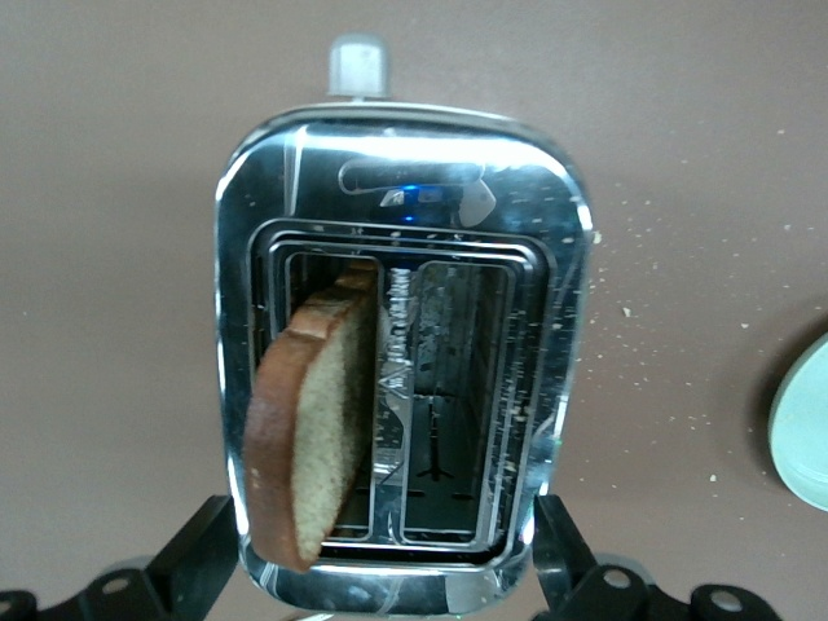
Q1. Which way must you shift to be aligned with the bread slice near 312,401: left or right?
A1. I'm going with left.

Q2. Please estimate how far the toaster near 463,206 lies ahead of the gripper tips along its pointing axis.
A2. 31 mm along the approach axis.

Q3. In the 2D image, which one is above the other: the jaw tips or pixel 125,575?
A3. In the 2D image, the jaw tips are above pixel 125,575.

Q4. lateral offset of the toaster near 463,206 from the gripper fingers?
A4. For the toaster near 463,206: 27 mm to the right.

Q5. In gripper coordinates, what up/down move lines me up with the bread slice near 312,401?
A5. The gripper's vertical error to the bread slice near 312,401, expressed in its own frame, is 28 mm up.

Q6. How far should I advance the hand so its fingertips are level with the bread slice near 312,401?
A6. 25 mm ahead.

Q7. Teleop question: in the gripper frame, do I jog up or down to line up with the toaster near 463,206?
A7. For pointing at the toaster near 463,206, the required vertical shift in the gripper's own frame is up.

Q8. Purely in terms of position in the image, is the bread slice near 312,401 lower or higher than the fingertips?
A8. In the image, the bread slice near 312,401 appears higher than the fingertips.

